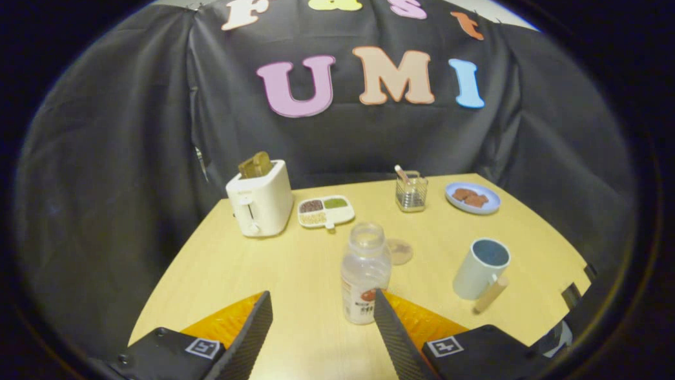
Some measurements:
**How long would a straight line from the surface at (297,362) to the surface at (219,92) be?**
~93.4 centimetres.

**What's the distance to the surface at (219,92) from the camera position?**
~64.4 centimetres.

**hey which is further back, the surface at (195,145) or the surface at (297,362)**
The surface at (195,145).

**Tell me how far into the scene the surface at (228,185) sits, measured from the camera.**
~43.7 centimetres.

**How far from the camera would you say the surface at (254,285) is?**
~33.5 centimetres.

